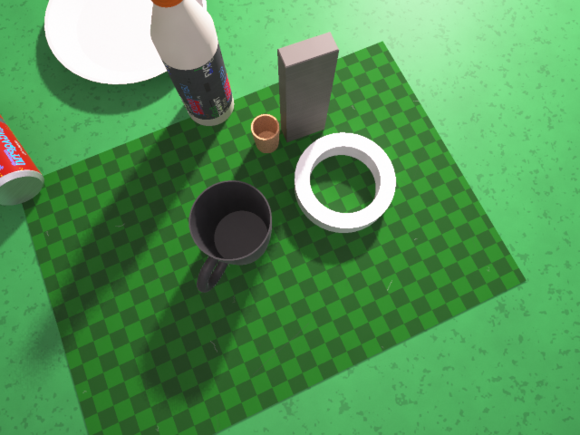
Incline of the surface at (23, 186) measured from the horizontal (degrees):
90
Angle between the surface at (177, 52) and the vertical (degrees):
22
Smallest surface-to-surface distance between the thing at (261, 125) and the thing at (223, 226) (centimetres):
6.5
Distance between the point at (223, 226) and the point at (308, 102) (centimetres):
15.7
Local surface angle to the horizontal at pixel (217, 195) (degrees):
87
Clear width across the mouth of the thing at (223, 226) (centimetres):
7.0
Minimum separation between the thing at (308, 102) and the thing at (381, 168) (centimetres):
1.8
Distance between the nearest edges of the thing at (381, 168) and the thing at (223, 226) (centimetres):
3.9
